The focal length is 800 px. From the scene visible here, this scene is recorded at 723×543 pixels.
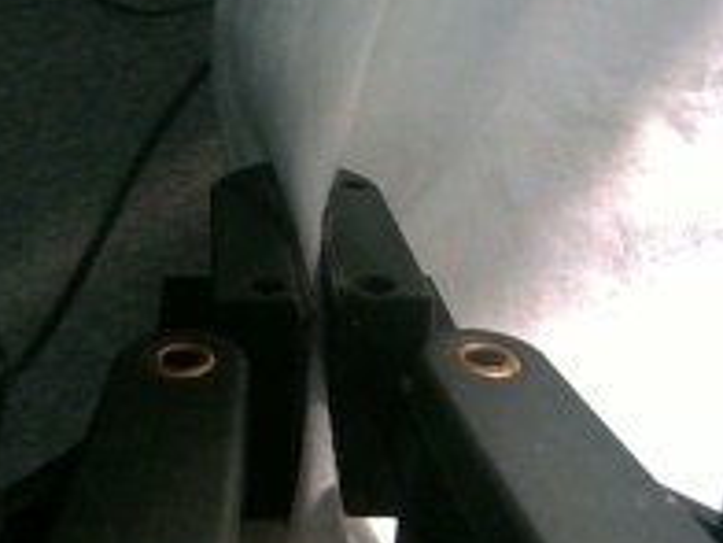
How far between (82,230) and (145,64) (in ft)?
0.702

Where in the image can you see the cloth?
(544,5)

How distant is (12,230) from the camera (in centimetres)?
80.1

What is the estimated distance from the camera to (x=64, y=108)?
85.8cm

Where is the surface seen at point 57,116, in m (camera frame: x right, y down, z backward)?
(-0.342, -0.174, -0.854)

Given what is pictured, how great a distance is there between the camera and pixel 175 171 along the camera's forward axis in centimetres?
82.6

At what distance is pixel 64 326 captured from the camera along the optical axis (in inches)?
30.16

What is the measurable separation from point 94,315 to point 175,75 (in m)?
0.289

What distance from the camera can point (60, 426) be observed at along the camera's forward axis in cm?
73.2

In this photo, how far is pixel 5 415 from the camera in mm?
733

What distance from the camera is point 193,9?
35.66 inches

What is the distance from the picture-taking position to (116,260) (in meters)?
0.792

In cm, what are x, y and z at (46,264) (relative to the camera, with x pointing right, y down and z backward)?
(-32.4, -0.6, -78.7)
